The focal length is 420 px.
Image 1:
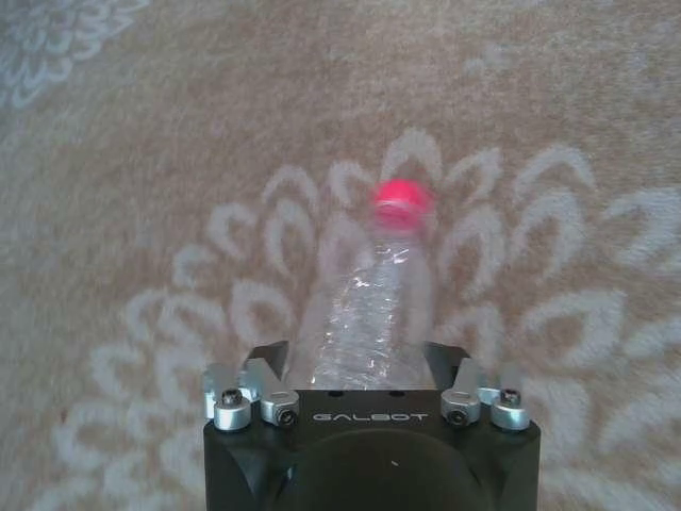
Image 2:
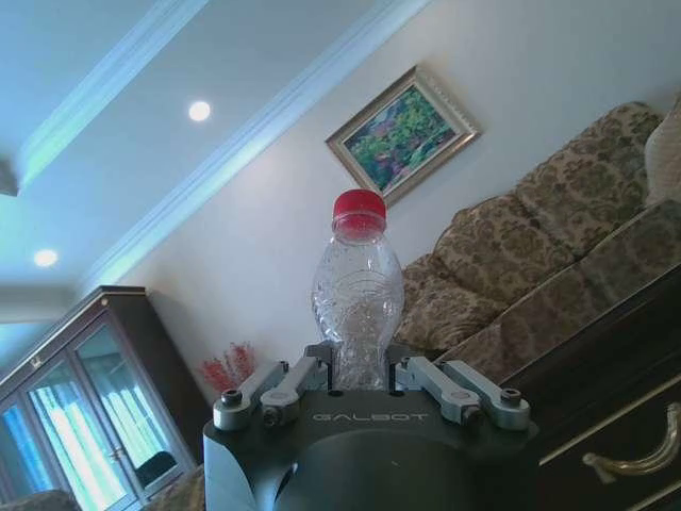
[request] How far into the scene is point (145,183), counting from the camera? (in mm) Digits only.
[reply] 2916
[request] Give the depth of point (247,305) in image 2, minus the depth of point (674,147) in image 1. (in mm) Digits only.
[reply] 2699
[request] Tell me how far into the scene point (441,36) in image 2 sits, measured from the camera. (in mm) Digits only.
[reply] 2701
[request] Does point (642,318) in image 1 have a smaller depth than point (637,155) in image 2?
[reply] Yes
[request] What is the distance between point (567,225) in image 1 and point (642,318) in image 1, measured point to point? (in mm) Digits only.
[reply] 64
